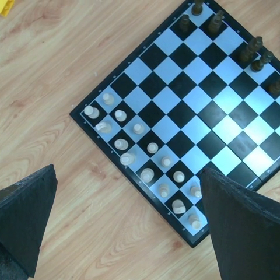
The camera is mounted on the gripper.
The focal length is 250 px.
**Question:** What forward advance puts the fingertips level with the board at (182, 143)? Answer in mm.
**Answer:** Projected onto the approach axis, the distance from the fingertips to the board at (182, 143) comes to 158 mm.

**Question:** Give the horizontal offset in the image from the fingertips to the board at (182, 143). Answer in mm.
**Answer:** The TCP must translate sideways to align with the board at (182, 143), by 79 mm right.

